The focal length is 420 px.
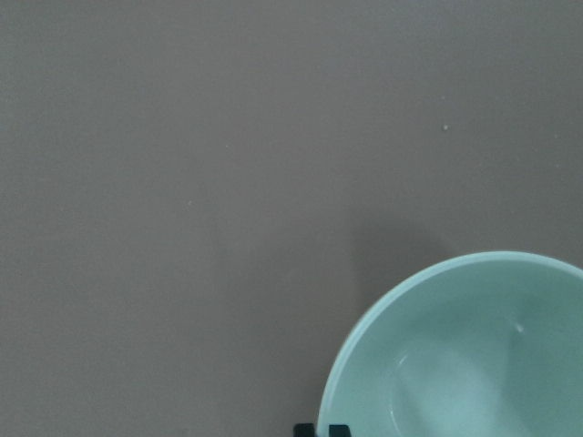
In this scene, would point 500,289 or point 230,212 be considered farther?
point 230,212

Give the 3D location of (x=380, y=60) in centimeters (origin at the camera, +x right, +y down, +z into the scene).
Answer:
(4.5, -8.2, 21.7)

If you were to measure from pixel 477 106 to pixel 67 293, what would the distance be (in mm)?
221

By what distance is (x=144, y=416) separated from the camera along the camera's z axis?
0.632 ft

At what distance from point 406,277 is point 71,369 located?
162 mm

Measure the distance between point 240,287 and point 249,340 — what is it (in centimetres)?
2.5

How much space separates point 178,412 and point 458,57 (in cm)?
22.3

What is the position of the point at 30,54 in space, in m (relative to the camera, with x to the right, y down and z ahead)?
(-0.130, -0.083, 0.210)

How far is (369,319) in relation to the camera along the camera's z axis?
18.2 centimetres

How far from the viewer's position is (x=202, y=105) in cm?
21.1

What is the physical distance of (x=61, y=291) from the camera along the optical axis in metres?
0.198

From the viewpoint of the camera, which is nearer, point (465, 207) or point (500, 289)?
point (500, 289)

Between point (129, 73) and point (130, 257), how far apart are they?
9.2cm

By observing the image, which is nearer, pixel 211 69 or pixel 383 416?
pixel 383 416

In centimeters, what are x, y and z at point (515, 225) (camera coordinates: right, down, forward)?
(11.1, 0.2, 21.0)

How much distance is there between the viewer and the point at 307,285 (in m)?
0.203

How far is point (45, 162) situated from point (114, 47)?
6.7 centimetres

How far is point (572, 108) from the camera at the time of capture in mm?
219

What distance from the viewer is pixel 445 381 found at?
192mm

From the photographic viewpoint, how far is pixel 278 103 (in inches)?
8.37

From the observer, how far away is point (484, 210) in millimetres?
211
